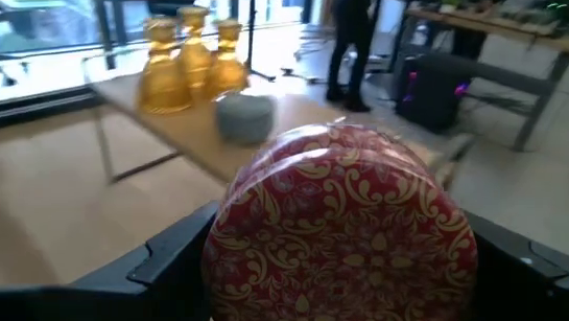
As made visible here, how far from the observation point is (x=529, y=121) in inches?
99.04

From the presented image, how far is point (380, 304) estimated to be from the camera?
74mm

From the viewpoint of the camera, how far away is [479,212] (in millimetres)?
1991

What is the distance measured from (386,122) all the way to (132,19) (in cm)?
253.9

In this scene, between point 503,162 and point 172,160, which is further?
point 503,162

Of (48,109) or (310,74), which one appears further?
(310,74)

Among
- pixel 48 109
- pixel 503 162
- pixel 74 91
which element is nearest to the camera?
pixel 48 109

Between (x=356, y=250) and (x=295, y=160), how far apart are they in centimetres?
2.3

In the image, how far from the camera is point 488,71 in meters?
2.461

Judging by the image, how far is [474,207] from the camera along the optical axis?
203.5 cm

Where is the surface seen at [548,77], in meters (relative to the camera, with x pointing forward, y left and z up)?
(2.410, -1.987, 0.620)

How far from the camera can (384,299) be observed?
74 millimetres

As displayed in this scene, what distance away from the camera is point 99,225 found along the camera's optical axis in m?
0.433

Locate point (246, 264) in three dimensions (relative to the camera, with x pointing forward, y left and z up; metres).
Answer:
(0.072, 0.008, -0.022)

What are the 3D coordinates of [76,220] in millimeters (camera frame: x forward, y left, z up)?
(436, 262, -75)

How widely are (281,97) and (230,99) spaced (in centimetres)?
13.8

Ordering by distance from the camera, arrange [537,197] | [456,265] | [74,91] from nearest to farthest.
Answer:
[456,265] → [74,91] → [537,197]

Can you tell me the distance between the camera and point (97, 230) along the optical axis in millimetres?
425

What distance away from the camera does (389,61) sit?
3611 millimetres

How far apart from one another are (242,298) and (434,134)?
9.851 feet

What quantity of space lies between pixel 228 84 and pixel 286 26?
488.3 centimetres

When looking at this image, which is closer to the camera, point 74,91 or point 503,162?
point 74,91

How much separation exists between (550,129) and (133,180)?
3.872 m
